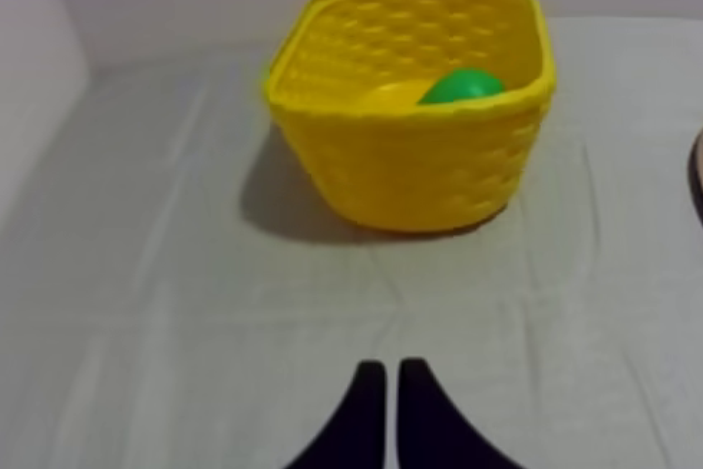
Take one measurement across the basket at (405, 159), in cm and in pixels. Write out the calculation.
True size ≈ 17.3 cm
Opposite edges: (270, 110), (547, 110)
Size in the image = 547 - 270 = 277 px
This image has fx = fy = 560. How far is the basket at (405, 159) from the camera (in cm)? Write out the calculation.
Depth = focal length × true size / size in the image = 560 × 17.3 / 277 = 35.0 cm
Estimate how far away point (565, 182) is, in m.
0.414
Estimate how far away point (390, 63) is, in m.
0.508
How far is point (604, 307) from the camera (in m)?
0.329
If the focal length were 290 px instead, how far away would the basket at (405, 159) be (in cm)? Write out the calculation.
Depth = focal length × true size / size in the image = 290 × 17.3 / 277 = 18.1 cm
